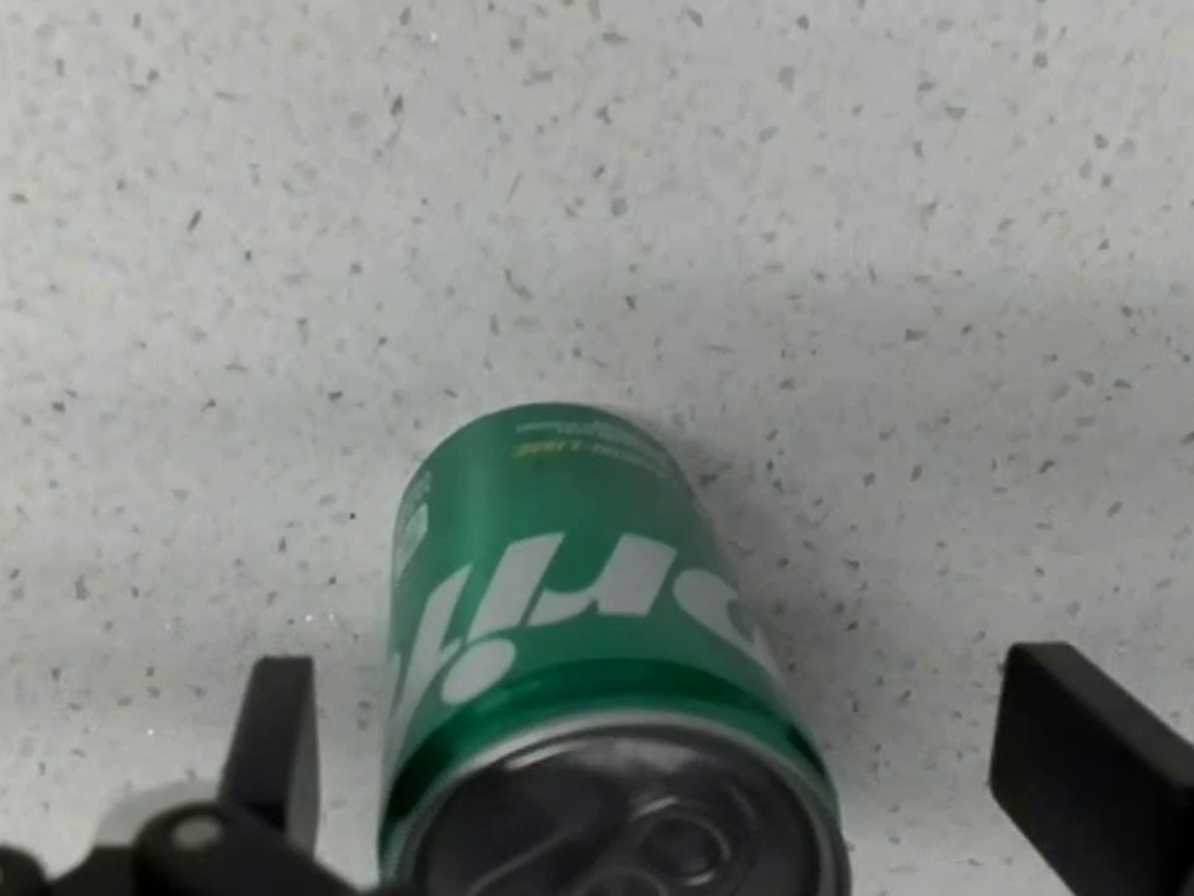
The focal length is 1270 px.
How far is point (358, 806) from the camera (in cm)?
26.7
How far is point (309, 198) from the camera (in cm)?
21.8
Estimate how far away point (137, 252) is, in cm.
22.2
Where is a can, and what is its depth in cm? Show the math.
Position in the image: (610, 801)
Opposite edges: (389, 710), (778, 677)
Size in the image = √((778 − 389)² + (710 − 677)²) = 390 px
True size ≈ 4.8 cm
Depth = focal length × true size ÷ size in the image = 1270 × 4.8 ÷ 390 = 15.6 cm
